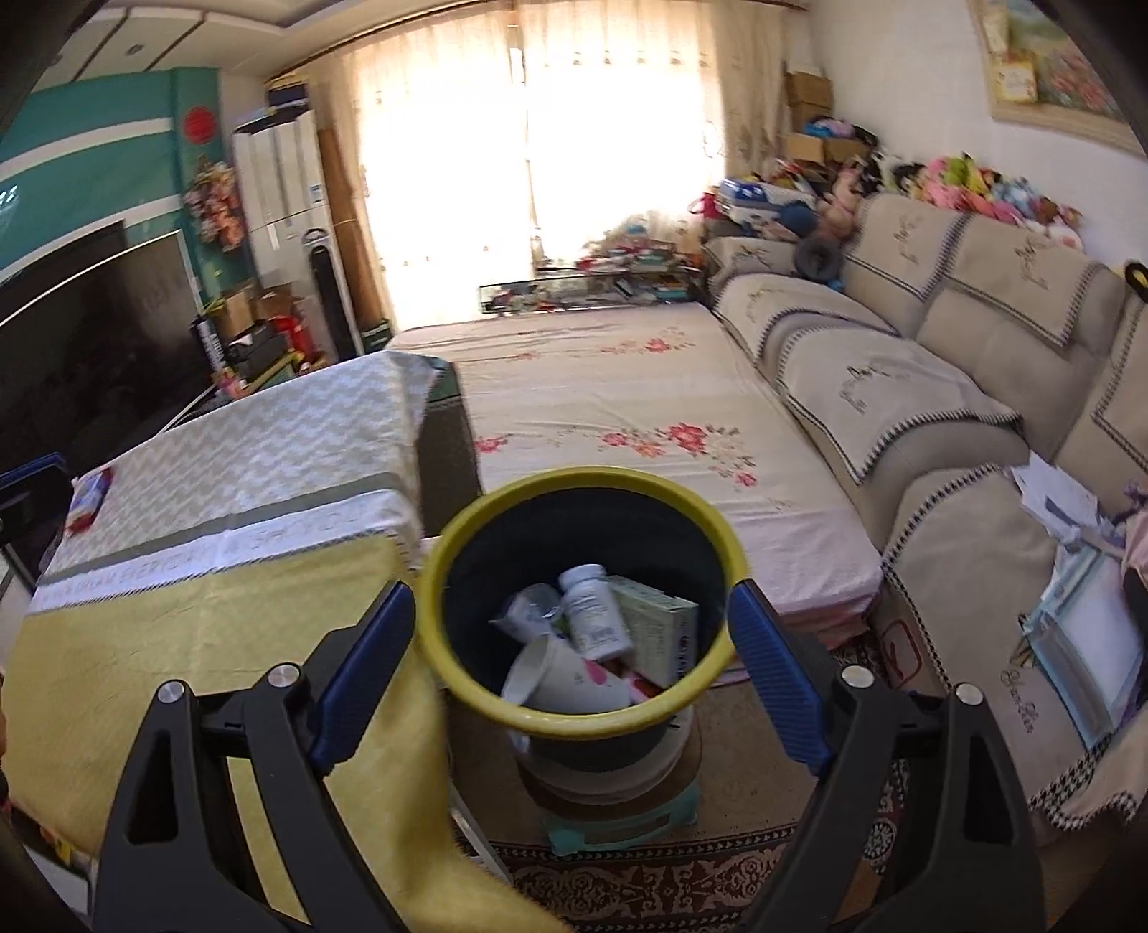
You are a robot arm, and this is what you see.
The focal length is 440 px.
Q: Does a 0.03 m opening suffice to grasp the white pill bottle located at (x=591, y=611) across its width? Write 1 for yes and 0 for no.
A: 0
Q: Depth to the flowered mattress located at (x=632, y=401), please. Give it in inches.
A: About 57.2 in from the camera.
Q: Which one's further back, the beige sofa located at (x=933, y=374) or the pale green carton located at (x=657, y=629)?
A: That's the beige sofa.
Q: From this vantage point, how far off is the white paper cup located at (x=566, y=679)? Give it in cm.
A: Roughly 29.9 cm from the viewpoint.
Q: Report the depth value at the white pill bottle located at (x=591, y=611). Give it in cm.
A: 36.4 cm or so.
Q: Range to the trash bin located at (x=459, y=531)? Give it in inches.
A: That's 13.5 in.
